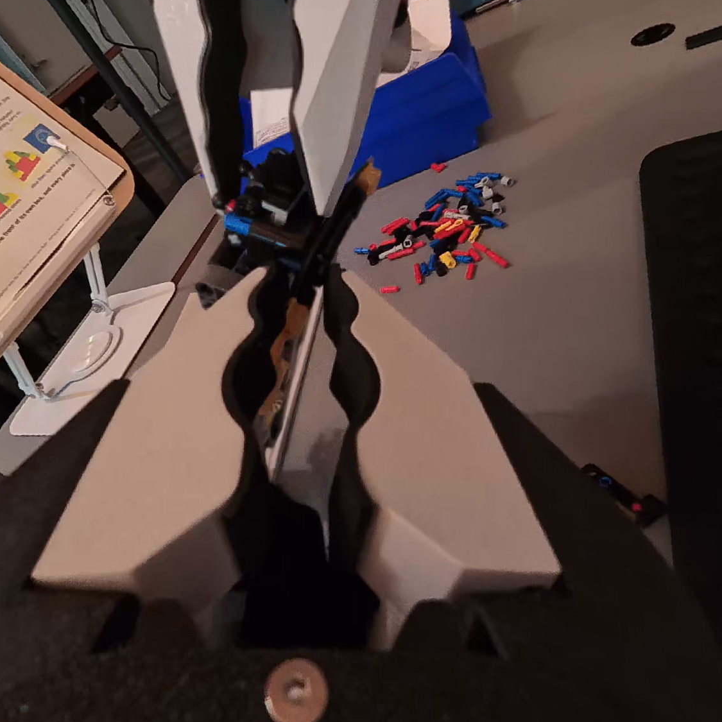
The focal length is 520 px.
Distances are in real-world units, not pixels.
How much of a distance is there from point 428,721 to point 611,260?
36.1 cm

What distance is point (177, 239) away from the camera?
725 millimetres

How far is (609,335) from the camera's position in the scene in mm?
326

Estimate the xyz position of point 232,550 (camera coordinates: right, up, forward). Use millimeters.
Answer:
(-18, -25, 70)

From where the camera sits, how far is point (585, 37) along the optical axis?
0.564 m

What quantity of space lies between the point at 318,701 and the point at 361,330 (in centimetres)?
7.0

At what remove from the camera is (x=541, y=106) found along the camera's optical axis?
51.7 centimetres

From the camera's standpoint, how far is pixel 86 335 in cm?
63.8

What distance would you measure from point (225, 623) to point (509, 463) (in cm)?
26.2

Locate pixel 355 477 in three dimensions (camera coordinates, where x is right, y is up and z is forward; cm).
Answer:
(-0.2, -1.7, 7.8)

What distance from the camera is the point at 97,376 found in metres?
0.559

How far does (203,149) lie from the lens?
14.4cm

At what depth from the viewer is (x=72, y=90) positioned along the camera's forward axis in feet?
5.865

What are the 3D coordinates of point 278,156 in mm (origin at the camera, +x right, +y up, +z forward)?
(-25, 59, 143)

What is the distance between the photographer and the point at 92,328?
0.647m

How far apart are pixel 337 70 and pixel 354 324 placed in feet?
0.213
